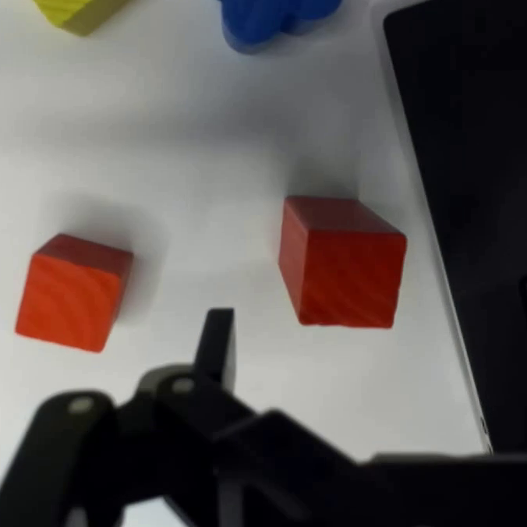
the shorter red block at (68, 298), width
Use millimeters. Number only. 31
